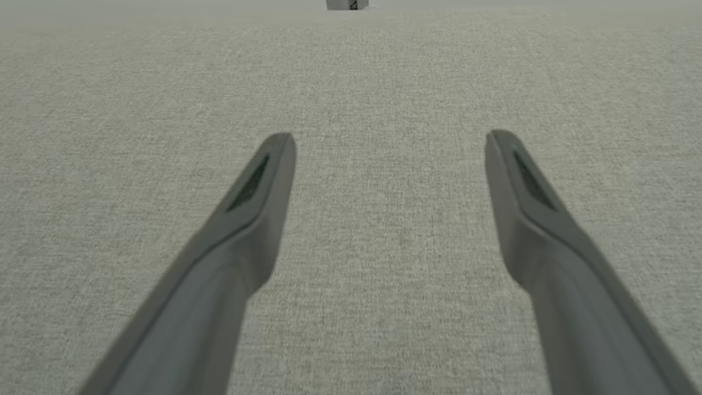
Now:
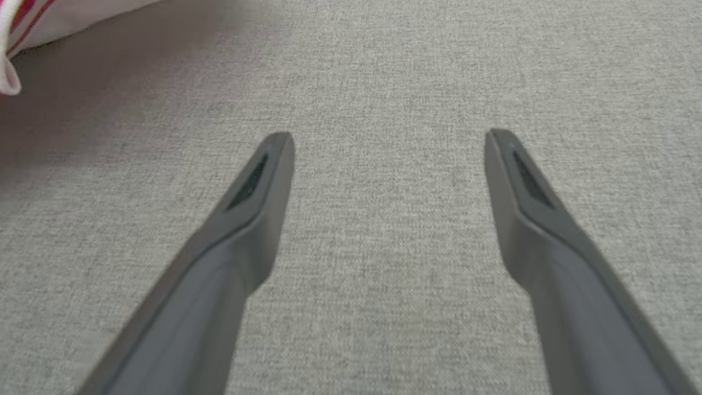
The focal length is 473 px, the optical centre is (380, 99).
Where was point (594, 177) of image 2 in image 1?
hidden
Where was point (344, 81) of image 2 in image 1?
[311, 151]
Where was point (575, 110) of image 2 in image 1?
hidden
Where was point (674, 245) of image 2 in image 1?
hidden
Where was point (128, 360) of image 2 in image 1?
on the gripper
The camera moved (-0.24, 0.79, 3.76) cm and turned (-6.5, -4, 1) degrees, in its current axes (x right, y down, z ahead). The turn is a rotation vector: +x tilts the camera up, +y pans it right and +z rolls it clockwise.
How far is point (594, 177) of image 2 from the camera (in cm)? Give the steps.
Same point in image 1: hidden, so can't triangulate
Depth by eye ≈ 16.5 cm
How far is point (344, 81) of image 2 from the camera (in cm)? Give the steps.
Same point in image 1: (311, 151)
Lens distortion: small
With the camera's turn undone = (311, 151) rotated by (6.5, 4, -1) degrees = (345, 98)
Shift in y = 98 - 81 = 17 px
Pixels from centre = 98 - 99 = -1 px
Depth = (focal length * move down - pixels from centre * move ahead) / shift = (473 * 0.79 - (-1) * 3.76) / 17 = (373.67 - (-3.76)) / 17 = 377.43 / 17 = 22.2 cm
